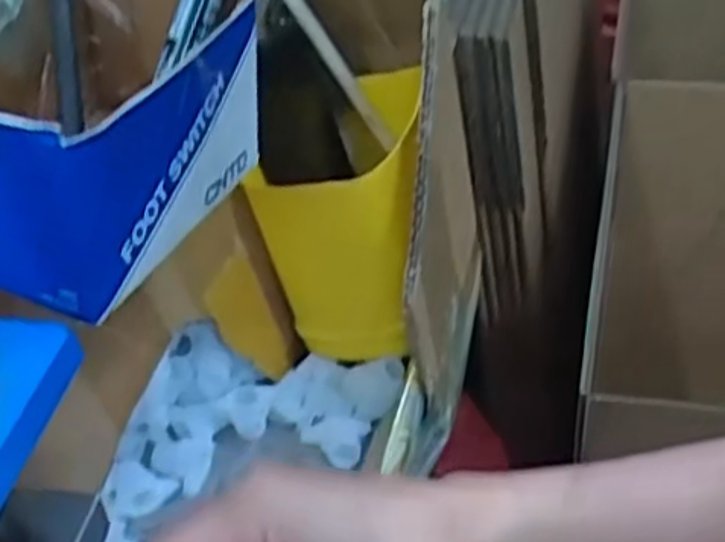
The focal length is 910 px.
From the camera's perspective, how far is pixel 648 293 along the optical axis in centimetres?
122.4

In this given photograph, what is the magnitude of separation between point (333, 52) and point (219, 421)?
0.243 meters

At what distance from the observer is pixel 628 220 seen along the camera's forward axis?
1.149 m

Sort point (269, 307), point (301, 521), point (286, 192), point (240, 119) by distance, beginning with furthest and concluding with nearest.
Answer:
point (269, 307), point (286, 192), point (240, 119), point (301, 521)

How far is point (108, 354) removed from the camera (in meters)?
0.435

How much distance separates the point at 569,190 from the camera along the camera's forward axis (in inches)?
49.70

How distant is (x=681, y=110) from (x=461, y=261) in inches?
22.83

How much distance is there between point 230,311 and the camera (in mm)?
551

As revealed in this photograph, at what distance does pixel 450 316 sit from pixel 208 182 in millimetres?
235

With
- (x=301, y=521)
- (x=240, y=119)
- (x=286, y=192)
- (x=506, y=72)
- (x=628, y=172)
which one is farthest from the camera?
(x=628, y=172)

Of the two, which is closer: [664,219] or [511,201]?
[511,201]

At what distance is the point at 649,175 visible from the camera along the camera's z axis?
1100mm

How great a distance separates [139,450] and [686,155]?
788 millimetres

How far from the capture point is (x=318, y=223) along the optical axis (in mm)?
515

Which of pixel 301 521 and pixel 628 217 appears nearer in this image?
pixel 301 521

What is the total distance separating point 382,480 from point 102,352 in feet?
0.573

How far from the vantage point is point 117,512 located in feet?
1.580

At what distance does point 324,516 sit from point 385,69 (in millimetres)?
366

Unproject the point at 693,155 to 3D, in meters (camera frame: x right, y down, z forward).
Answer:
(0.392, -0.136, 1.077)

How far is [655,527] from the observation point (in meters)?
0.362

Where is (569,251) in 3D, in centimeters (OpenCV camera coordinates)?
(30.9, -2.9, 135.3)

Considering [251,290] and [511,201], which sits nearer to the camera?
[251,290]

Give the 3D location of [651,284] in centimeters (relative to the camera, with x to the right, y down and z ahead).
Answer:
(38.9, 1.9, 121.5)
